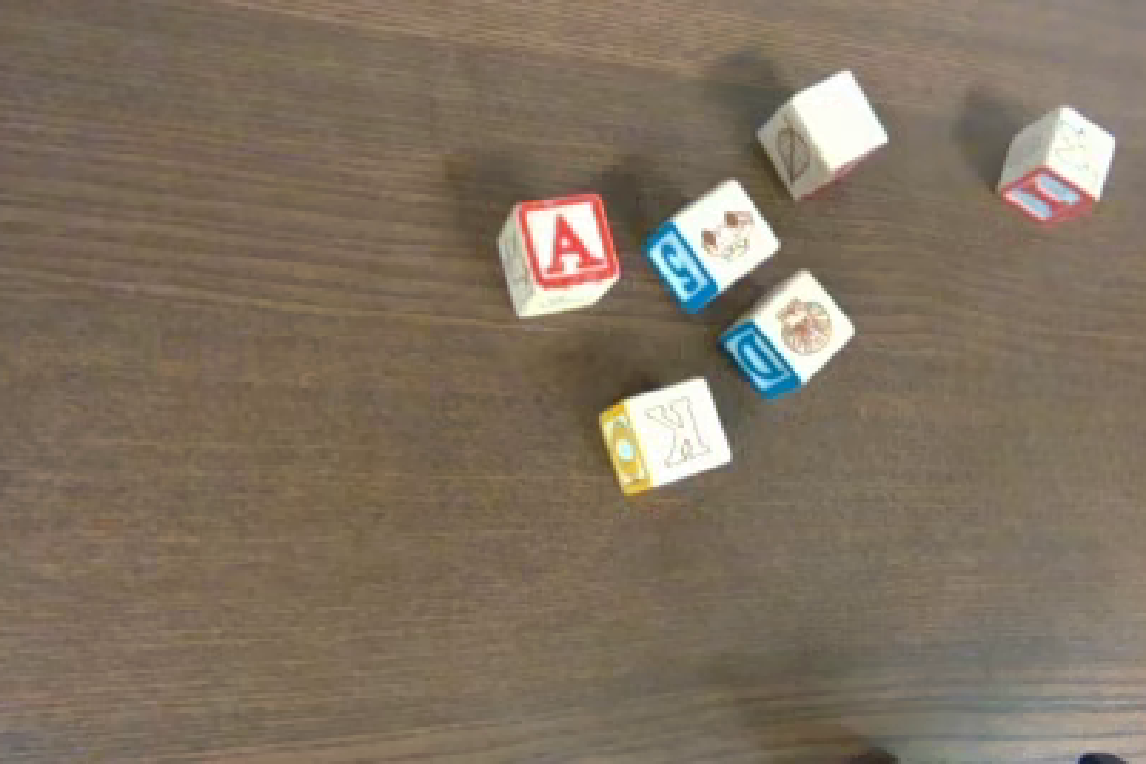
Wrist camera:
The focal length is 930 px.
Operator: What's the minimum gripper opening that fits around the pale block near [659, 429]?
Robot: 3.8 centimeters
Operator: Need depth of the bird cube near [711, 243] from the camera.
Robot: 32.2 centimeters
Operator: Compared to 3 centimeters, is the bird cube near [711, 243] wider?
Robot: yes
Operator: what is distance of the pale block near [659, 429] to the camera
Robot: 30.7 centimeters
